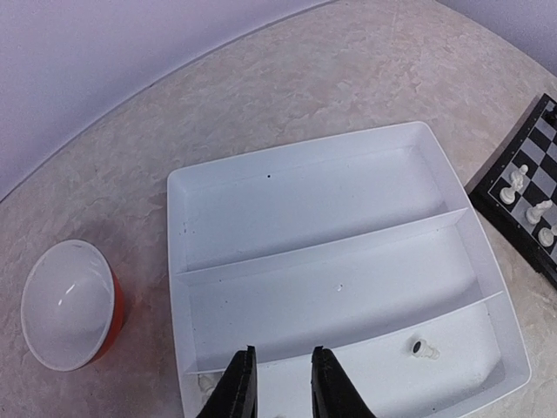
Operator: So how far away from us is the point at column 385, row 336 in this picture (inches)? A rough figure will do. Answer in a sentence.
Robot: Measured from the camera, the point at column 385, row 336 is 9 in away.
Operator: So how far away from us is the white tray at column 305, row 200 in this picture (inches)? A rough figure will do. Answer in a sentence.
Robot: Measured from the camera, the white tray at column 305, row 200 is 12 in away.
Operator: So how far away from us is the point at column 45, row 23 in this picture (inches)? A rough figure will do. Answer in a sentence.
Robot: Measured from the camera, the point at column 45, row 23 is 10 in away.
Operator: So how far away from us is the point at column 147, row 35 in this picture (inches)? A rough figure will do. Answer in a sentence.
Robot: Measured from the camera, the point at column 147, row 35 is 15 in away.
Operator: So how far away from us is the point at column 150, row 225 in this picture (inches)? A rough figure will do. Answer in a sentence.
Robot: Measured from the camera, the point at column 150, row 225 is 12 in away.
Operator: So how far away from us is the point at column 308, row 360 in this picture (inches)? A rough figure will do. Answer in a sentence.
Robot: Measured from the camera, the point at column 308, row 360 is 9 in away.
